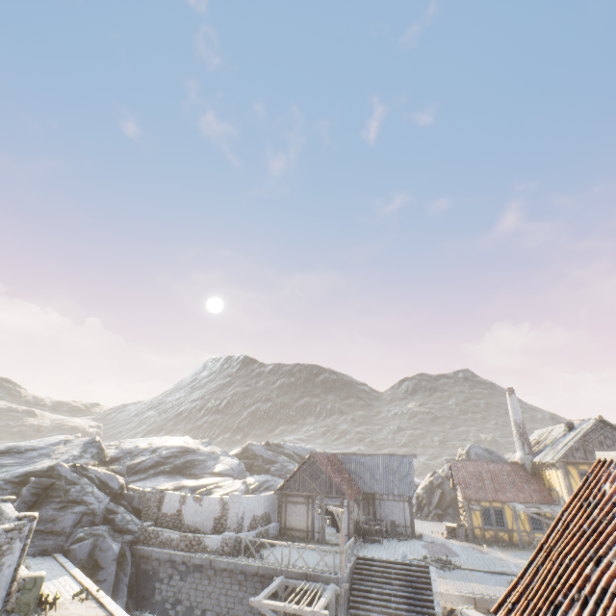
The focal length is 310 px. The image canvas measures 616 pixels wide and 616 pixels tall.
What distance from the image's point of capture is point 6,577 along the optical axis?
11406 millimetres

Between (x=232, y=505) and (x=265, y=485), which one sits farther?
(x=265, y=485)

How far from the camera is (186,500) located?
21.6 meters

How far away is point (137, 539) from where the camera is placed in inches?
806

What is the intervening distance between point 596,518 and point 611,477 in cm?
99

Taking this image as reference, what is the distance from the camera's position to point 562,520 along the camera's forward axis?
667 cm

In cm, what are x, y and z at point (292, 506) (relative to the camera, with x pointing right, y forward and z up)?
(-123, 2383, -1538)

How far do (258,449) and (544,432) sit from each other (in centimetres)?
3342

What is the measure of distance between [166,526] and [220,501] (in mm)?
4387

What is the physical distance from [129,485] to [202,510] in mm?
8147

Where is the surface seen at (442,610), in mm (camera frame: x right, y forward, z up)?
(6335, 14531, -14281)

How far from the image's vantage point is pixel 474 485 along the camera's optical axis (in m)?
25.9

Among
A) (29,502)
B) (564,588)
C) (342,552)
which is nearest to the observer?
(564,588)

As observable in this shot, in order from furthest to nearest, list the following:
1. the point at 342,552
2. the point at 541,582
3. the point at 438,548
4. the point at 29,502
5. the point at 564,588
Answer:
1. the point at 438,548
2. the point at 29,502
3. the point at 342,552
4. the point at 541,582
5. the point at 564,588

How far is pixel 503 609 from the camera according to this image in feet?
20.2

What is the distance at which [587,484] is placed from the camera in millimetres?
6879

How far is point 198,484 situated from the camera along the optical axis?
28375 millimetres

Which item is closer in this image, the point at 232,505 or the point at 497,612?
the point at 497,612

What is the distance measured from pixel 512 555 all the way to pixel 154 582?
922 inches

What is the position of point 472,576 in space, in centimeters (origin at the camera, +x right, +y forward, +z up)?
(914, 1716, -1493)

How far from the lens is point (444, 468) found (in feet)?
118

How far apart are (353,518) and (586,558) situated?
20426 millimetres

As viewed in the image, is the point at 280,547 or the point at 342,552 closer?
the point at 342,552
